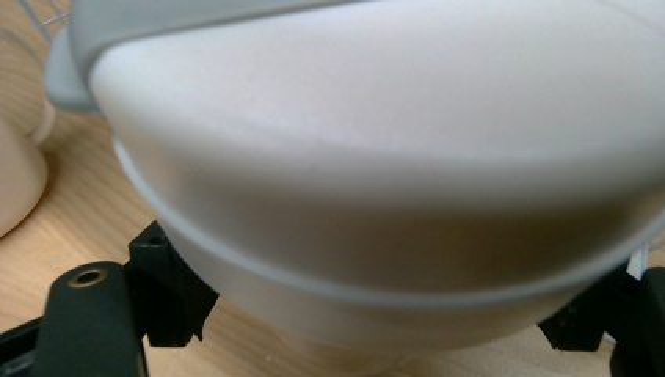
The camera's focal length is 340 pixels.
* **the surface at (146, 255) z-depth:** 71 millimetres
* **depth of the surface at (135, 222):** 185 millimetres
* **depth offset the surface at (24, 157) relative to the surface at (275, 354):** 39 millimetres
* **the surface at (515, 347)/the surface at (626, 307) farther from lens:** the surface at (515, 347)
